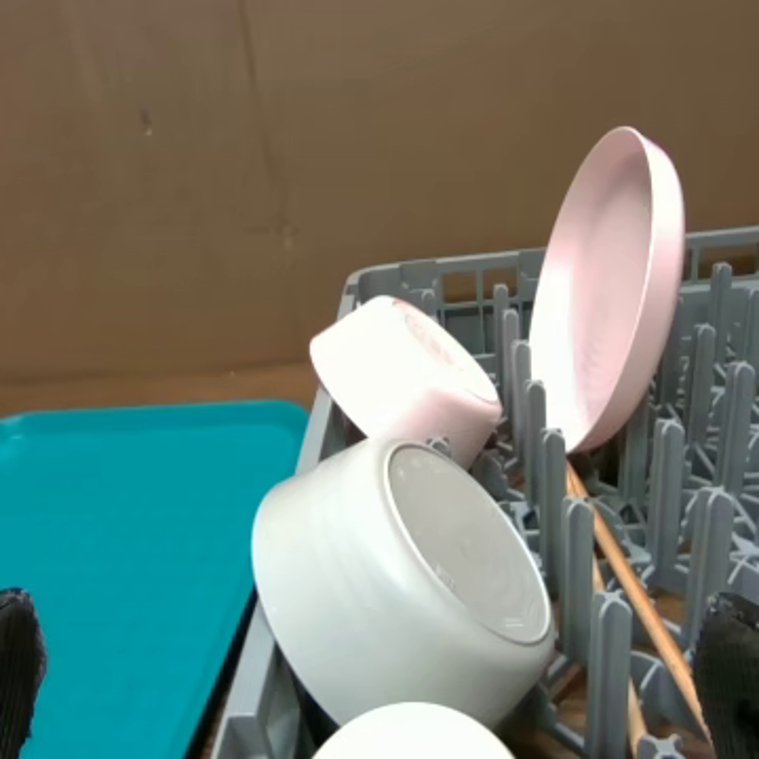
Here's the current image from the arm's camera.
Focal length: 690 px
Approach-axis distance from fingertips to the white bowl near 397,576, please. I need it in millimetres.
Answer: The remaining forward travel before the fingers are even with the white bowl near 397,576 is 85 millimetres.
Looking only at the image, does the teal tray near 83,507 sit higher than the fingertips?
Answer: Yes.
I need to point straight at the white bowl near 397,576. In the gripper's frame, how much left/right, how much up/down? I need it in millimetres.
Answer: The alignment correction needed for the white bowl near 397,576 in the gripper's frame is 9 millimetres to the right and 64 millimetres down.
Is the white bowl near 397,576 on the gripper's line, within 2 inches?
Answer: No
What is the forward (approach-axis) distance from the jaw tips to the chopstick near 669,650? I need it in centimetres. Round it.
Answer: Ignoring sideways offset, the chopstick near 669,650 is ahead of the fingertips along the gripper's axis by 12 centimetres.
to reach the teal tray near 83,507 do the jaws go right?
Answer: No
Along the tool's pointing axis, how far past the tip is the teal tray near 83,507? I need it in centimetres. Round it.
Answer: Only counting the approach direction, the teal tray near 83,507 is forward of the fingertip plane by 32 centimetres.
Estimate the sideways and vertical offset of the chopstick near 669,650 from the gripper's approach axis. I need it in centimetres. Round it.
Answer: To center the chopstick near 669,650 on the tool axis, the gripper moves 12 centimetres to the right and 13 centimetres down.
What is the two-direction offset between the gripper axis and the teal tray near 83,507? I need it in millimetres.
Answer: To center the teal tray near 83,507 on the tool axis, the gripper moves 197 millimetres to the left and 207 millimetres down.
